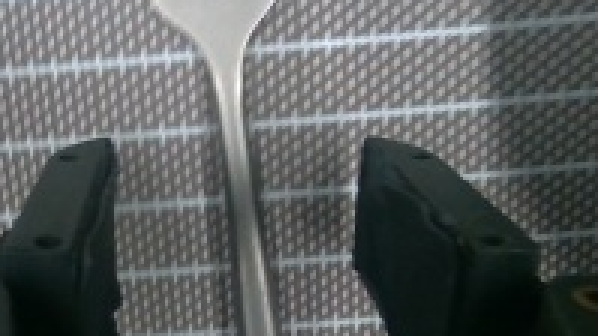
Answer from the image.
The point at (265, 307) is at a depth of 12.0 centimeters.
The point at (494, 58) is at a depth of 11.8 centimeters.
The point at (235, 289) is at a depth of 12.0 centimeters.
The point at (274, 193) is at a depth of 11.8 centimeters.
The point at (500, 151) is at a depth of 12.3 centimeters.
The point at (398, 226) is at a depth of 8.7 centimeters.
